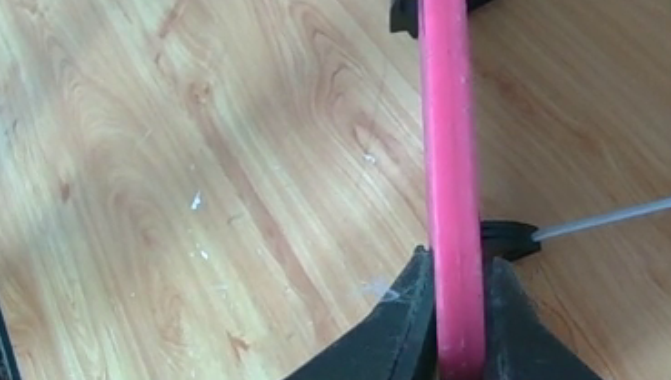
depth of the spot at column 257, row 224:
53.9 cm.
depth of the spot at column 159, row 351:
57.8 cm.
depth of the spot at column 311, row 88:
53.2 cm.
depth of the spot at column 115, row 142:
67.9 cm.
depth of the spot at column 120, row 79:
69.5 cm.
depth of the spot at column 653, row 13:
36.9 cm.
